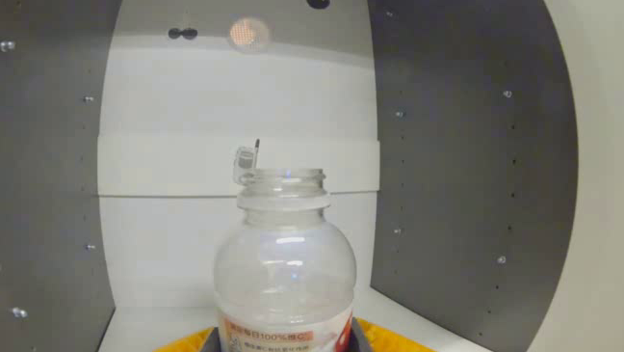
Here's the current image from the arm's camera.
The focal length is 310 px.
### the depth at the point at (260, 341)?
It's about 0.097 m away.

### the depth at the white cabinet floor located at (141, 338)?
It's about 0.252 m away.

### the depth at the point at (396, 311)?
It's about 0.359 m away.

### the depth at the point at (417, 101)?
It's about 0.342 m away.

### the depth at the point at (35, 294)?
It's about 0.118 m away.

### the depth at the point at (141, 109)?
It's about 0.297 m away.

